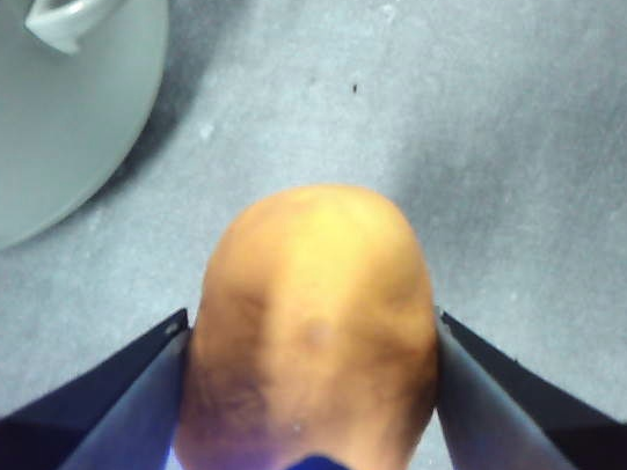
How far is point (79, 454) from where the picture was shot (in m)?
0.07

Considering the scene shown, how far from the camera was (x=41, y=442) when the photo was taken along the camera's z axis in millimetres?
64

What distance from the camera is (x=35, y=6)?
0.596 ft

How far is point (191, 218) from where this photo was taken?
0.29 meters

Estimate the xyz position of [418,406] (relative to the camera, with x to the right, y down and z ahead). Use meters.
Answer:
(0.021, 0.035, 0.107)

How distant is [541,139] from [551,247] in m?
0.06

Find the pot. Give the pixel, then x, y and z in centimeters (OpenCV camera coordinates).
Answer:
(35, 108), at (-10.9, -5.0, 20.5)

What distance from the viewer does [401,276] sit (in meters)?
0.11

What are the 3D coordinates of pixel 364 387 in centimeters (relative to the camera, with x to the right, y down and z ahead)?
(0.9, 2.8, 9.6)

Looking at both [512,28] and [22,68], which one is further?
[512,28]

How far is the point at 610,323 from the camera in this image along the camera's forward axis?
0.850ft

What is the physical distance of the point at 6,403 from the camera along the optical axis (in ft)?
0.98

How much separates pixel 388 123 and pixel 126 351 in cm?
21.2

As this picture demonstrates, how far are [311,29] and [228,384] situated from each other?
0.24 metres

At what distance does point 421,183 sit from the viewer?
278 mm

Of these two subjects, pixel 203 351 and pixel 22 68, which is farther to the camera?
pixel 22 68

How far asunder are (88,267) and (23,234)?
0.04 meters

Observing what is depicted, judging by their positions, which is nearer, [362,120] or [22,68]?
[22,68]
